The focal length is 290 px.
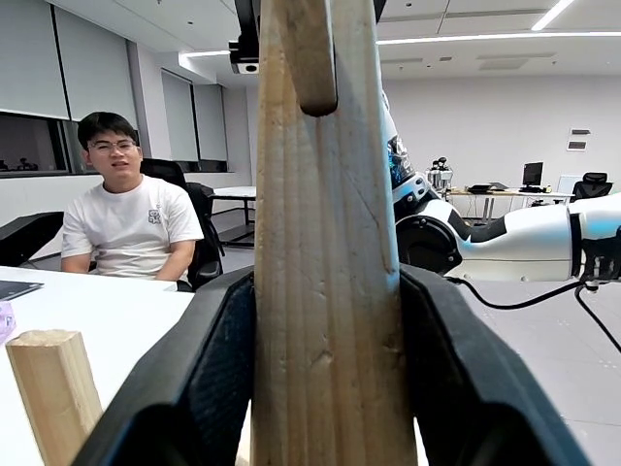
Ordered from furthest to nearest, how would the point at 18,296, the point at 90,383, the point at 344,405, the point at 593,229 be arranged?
the point at 18,296, the point at 593,229, the point at 90,383, the point at 344,405

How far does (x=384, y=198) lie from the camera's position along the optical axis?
0.083m

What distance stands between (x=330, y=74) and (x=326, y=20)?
0.042ft

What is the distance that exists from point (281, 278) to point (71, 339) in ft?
0.617

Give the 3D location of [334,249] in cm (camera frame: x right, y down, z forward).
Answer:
(0.4, -0.1, 8.0)

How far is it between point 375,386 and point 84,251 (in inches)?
57.35

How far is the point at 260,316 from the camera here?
0.079m

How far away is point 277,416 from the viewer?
7.4 cm

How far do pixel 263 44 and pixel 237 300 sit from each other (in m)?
0.082

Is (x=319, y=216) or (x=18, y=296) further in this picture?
(x=18, y=296)

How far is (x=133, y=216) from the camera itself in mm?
1216

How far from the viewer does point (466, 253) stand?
0.985 ft

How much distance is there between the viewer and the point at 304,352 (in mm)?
76

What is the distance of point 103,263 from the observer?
1.230 m

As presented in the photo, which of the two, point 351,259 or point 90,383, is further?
point 90,383

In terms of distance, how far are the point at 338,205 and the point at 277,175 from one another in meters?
0.020

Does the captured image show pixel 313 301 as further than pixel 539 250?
No

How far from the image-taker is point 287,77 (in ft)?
0.296

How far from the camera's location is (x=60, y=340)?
7.24 inches

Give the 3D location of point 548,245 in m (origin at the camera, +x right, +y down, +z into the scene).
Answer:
(0.215, -0.007, 0.280)

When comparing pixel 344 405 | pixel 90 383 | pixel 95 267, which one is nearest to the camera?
pixel 344 405

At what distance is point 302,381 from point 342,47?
98 mm

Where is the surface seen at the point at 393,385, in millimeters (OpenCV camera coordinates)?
(18, 33, 73)
